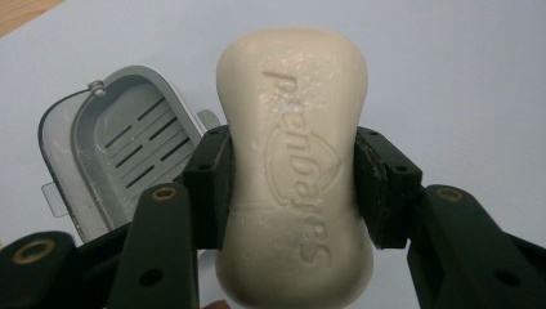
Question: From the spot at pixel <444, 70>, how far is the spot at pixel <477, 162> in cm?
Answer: 7.8 centimetres

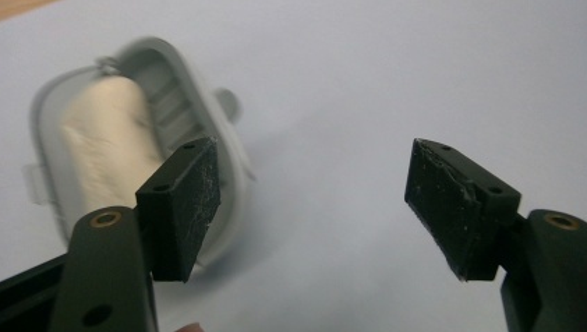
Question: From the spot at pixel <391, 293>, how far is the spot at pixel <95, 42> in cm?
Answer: 26.9 centimetres

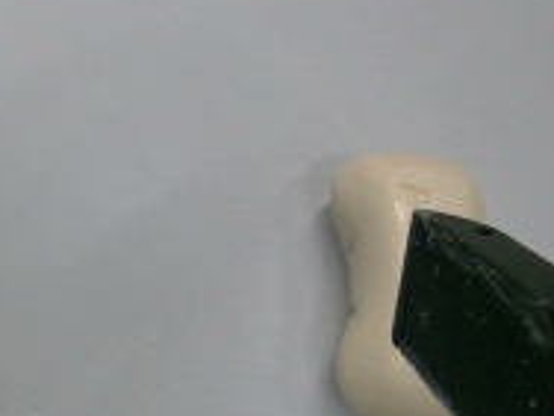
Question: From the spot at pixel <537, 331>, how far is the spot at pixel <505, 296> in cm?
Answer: 0.7 centimetres

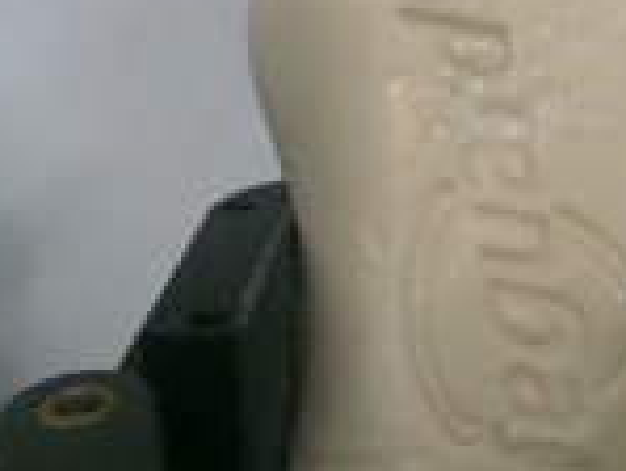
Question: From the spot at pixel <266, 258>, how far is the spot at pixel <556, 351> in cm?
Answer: 2.9 centimetres

